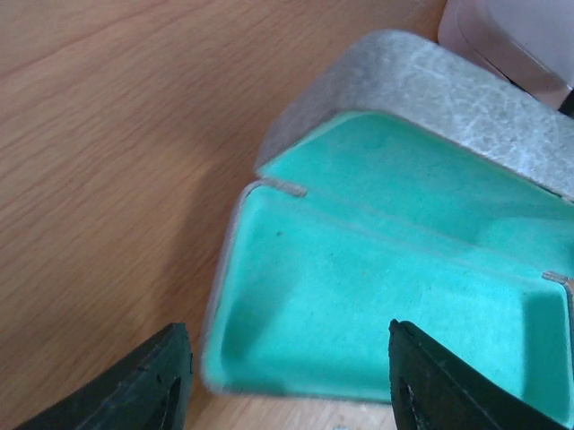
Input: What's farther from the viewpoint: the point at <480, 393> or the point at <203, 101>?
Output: point at <203, 101>
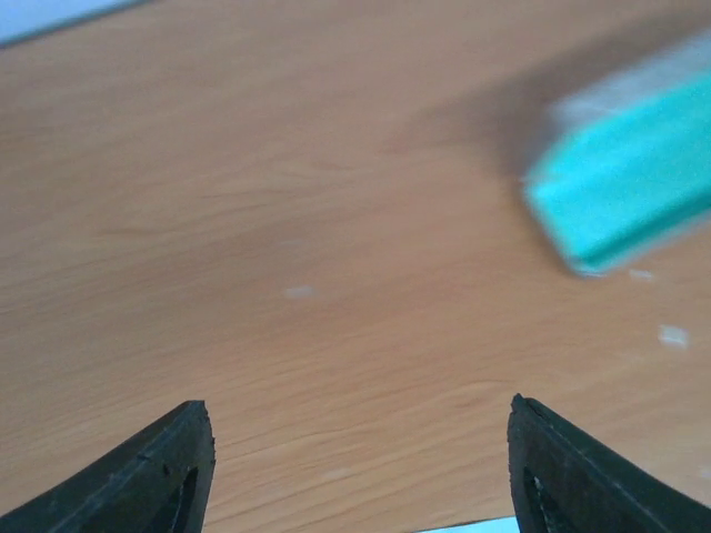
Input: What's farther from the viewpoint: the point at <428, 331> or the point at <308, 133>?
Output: point at <308, 133>
